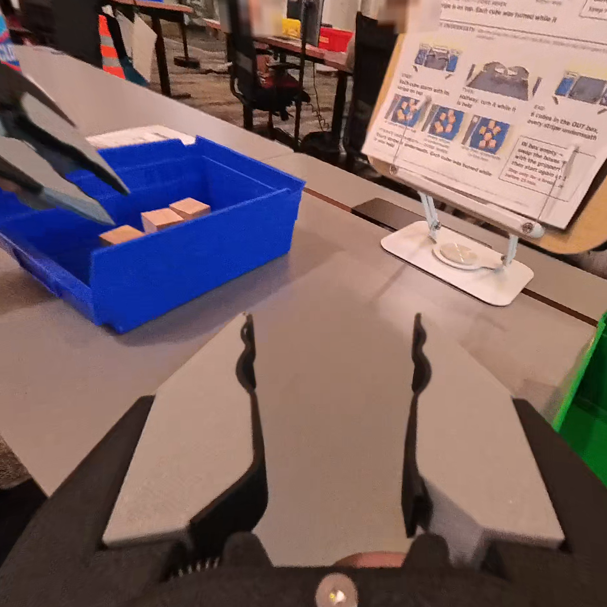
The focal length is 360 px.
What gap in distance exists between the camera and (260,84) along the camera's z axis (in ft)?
9.36

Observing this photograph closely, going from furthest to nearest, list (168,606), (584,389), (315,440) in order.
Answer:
(584,389) → (315,440) → (168,606)

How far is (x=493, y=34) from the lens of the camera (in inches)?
16.72

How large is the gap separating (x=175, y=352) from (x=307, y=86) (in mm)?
5236

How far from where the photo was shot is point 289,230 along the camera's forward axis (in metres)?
0.52

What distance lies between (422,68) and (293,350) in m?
0.39

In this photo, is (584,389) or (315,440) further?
(584,389)

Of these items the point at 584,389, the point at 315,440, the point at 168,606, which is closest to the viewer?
the point at 168,606

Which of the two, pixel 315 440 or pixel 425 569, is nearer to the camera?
pixel 425 569

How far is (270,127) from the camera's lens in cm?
314.4

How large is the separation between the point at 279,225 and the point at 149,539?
1.510ft

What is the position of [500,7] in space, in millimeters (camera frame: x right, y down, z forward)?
(217, -317, 418)

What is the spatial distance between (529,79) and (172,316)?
1.535 ft

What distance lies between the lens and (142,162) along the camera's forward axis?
540mm

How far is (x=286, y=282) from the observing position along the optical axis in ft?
1.62

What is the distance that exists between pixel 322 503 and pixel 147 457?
227 millimetres

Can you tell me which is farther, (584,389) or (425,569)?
(584,389)

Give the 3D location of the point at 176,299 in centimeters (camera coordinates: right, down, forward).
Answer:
(-13.9, -0.1, 41.9)

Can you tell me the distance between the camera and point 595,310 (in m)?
0.51

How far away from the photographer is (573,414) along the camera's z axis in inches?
13.56

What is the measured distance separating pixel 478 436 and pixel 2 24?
2.892 ft

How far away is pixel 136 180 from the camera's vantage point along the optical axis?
1.775 feet

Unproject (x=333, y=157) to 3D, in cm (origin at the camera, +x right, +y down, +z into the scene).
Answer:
(26.2, -115.7, 309.0)
